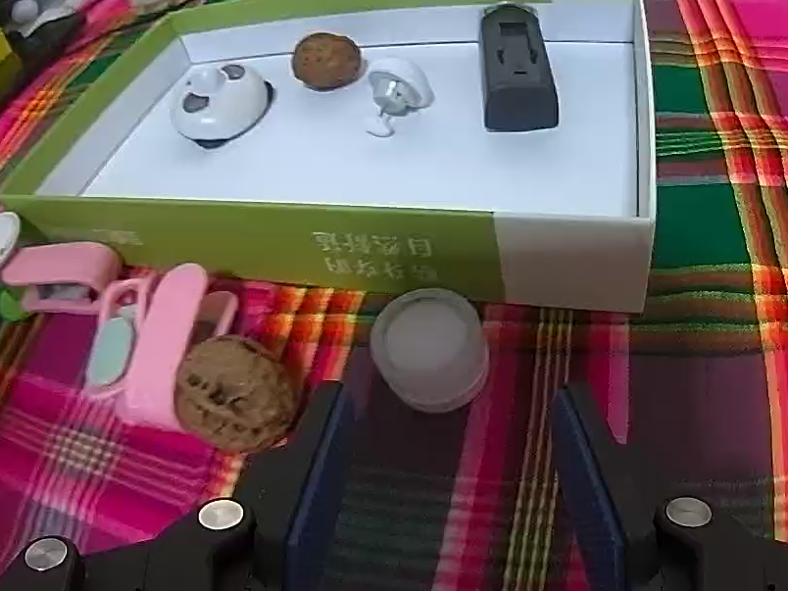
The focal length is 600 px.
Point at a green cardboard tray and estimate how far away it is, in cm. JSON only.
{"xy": [414, 257], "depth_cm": 15.6}
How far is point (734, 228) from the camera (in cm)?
16.8
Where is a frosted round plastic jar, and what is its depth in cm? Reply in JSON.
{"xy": [430, 350], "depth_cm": 14.1}
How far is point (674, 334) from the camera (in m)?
0.15
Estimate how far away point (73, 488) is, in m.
0.14
